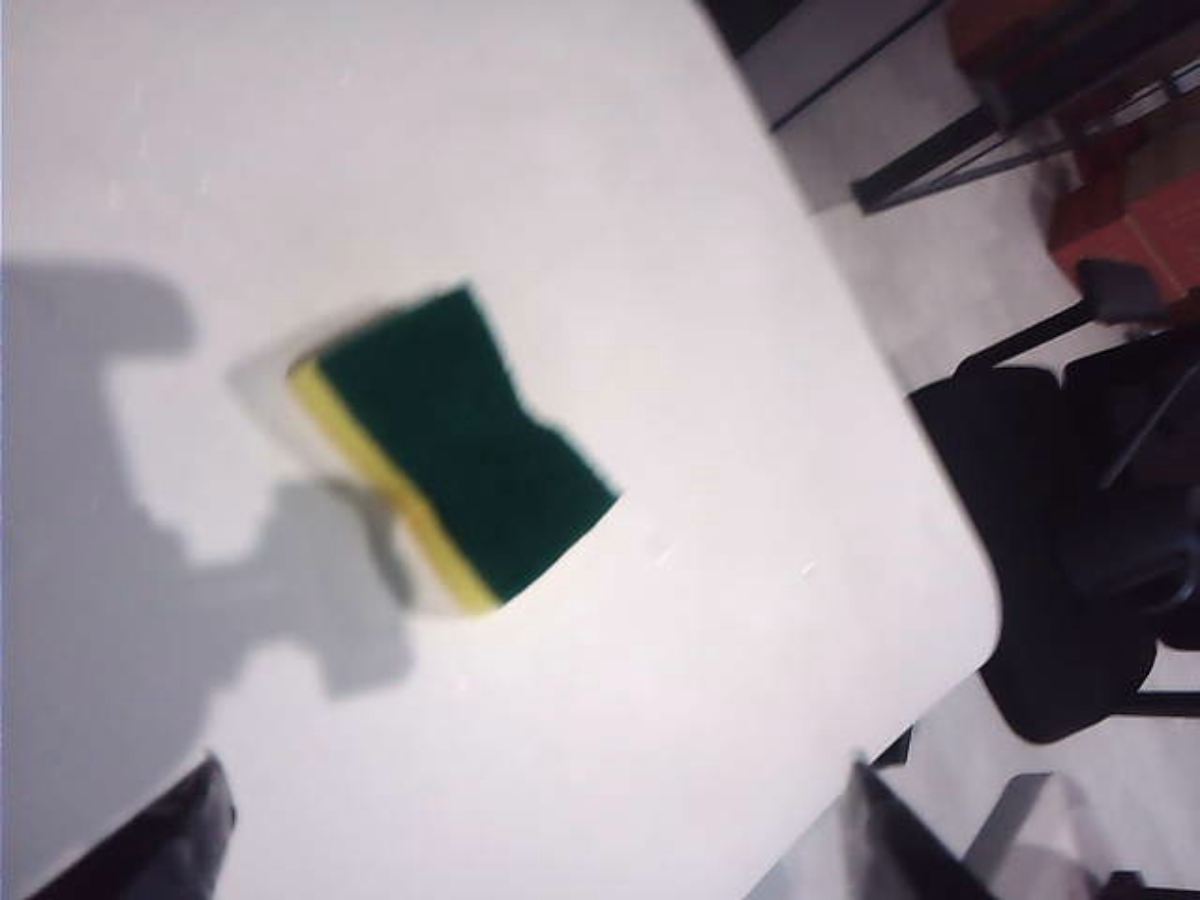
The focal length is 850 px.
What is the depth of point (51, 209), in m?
0.265
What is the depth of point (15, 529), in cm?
23.3
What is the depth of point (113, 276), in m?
0.270
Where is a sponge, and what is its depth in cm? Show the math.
Position in the image: (460, 452)
Edge pixels: (368, 323), (546, 569)
Size in pixels = √((546 − 368)² + (569 − 323)²) = 304 px
Real size ≈ 10.3 cm
Distance from the camera = focal length × real size ÷ size in pixels = 850 × 10.3 ÷ 304 = 28.8 cm
